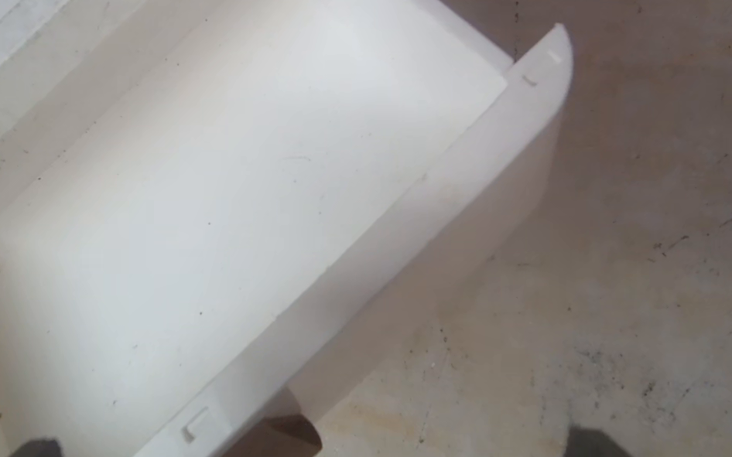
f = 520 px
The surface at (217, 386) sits 13.6 cm from the camera.
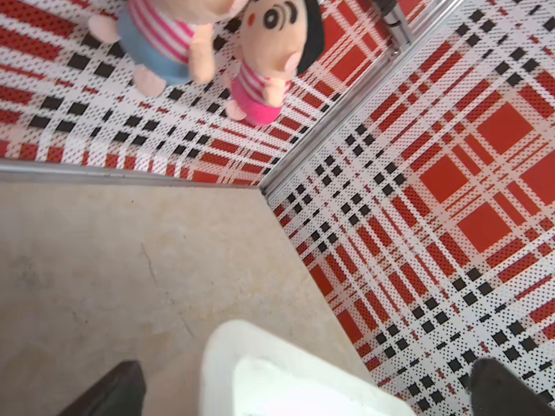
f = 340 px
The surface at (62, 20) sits 36.9 cm from the camera.
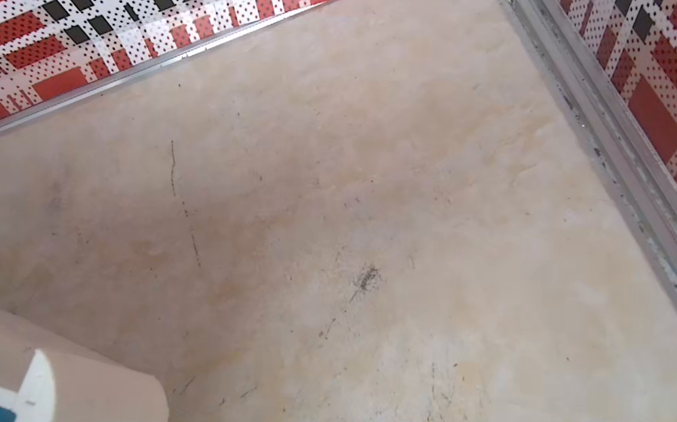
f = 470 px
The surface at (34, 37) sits 54.6 cm from the camera.
